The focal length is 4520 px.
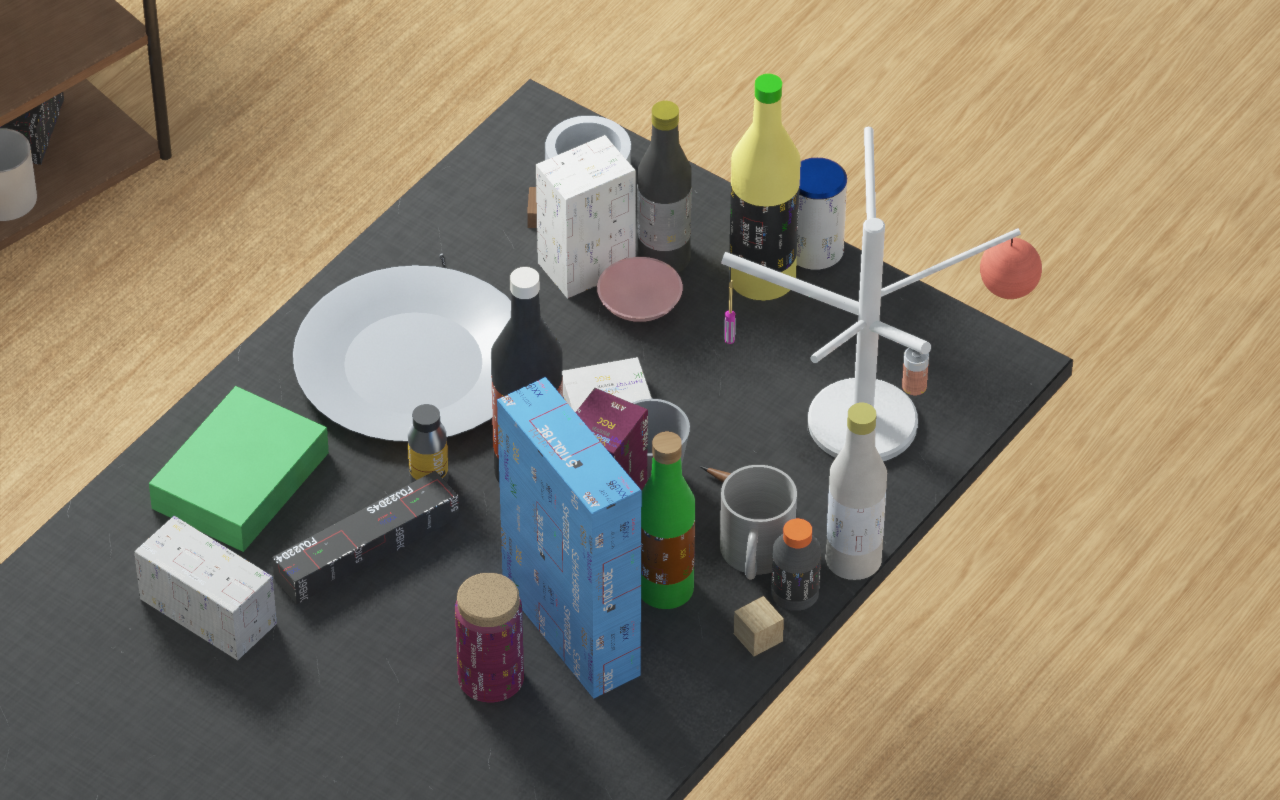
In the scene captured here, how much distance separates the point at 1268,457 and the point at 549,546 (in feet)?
5.18

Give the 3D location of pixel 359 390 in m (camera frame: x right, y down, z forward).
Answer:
(-0.310, -0.010, 4.988)

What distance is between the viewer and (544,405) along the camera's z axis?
458.1 centimetres

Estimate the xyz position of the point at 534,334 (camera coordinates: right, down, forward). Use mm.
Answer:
(-111, -69, 4734)

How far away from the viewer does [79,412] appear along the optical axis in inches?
234.74

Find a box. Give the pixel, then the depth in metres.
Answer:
(239, 468), 4.859 metres

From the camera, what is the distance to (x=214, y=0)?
6.50 m

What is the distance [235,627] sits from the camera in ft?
15.41

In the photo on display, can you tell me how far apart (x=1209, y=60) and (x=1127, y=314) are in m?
0.52

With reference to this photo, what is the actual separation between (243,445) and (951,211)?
161.7 cm

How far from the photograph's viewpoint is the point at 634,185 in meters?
5.02

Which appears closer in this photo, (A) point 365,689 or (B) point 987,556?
(A) point 365,689

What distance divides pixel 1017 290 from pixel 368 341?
739 mm

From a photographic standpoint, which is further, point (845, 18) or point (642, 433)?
point (845, 18)

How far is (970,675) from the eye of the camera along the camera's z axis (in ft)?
18.59

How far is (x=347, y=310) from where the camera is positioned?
505.8 centimetres

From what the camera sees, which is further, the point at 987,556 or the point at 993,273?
the point at 987,556

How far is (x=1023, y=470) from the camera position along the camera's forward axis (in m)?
5.90
